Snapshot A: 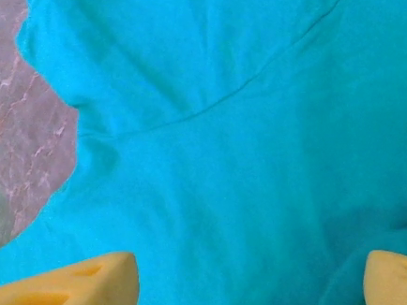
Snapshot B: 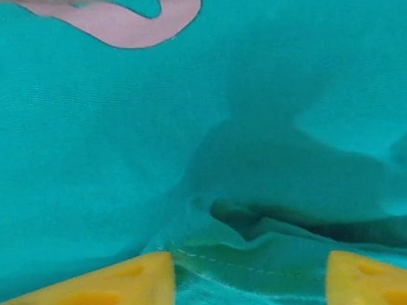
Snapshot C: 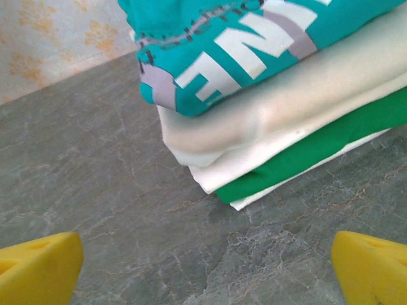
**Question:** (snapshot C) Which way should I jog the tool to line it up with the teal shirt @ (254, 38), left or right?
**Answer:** right

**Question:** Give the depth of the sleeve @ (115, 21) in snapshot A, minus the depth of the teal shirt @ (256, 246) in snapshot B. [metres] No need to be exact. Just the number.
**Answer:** 0.07

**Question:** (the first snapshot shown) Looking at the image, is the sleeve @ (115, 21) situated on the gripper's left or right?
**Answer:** left

